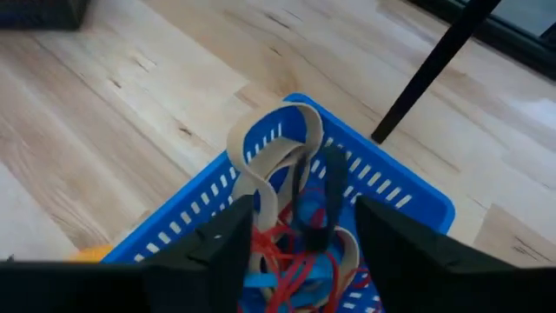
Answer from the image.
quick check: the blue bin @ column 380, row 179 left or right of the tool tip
right
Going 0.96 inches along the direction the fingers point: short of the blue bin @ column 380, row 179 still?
yes
